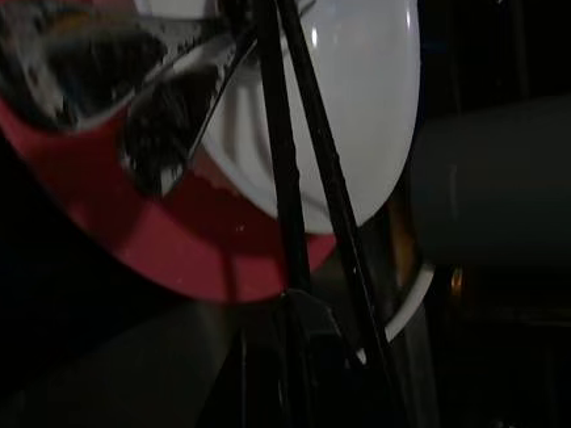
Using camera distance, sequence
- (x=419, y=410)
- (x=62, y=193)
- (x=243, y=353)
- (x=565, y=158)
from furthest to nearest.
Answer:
1. (x=419, y=410)
2. (x=565, y=158)
3. (x=62, y=193)
4. (x=243, y=353)

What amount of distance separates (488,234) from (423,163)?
0.201 ft

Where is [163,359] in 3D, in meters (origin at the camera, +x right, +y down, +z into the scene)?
(-0.052, 0.061, 0.218)

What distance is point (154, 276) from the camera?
0.604 ft

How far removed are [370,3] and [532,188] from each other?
161 mm

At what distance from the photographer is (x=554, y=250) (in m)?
0.327

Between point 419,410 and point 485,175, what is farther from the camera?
point 419,410

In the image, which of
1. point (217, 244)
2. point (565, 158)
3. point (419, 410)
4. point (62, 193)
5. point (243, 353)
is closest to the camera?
point (243, 353)

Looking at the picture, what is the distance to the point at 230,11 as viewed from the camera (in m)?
0.161

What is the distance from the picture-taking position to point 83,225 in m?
0.163

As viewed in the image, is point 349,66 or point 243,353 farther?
point 349,66

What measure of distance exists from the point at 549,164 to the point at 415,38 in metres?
0.140

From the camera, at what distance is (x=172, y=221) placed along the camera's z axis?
19.5 cm

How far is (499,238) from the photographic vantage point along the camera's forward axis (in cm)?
34.1

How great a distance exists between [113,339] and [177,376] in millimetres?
42

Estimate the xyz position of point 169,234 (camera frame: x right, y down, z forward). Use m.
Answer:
(-0.043, 0.007, 0.192)

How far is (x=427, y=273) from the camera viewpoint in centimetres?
39.9

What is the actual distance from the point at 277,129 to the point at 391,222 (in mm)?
265

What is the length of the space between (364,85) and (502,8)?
28.3cm

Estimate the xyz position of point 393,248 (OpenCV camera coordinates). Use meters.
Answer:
(0.076, 0.025, 0.387)

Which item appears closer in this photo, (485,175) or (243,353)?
(243,353)

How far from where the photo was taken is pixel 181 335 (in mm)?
228

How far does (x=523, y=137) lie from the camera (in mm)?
333
